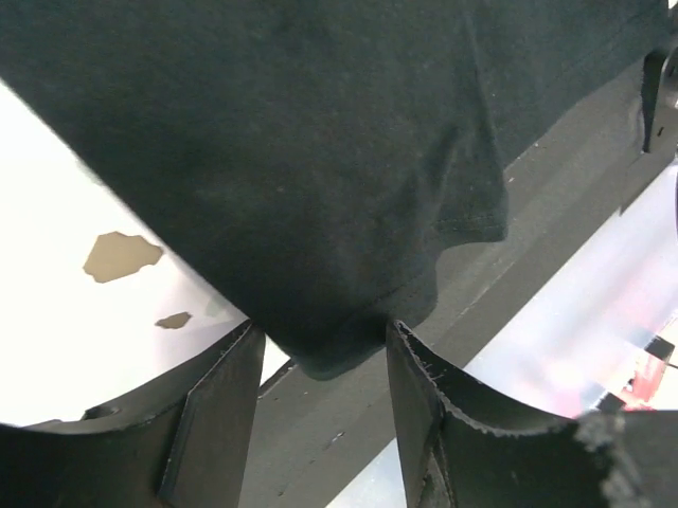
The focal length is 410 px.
How far forward is the black cloth at x=309, y=145, measured from the fingertips along where the gripper points?
A. 28mm
B. 45mm
C. 72mm
D. 116mm
A.
Is the closest approach of the TCP's axis to the black cloth at x=309, y=145 within 29mm?
A. Yes
B. No
B.
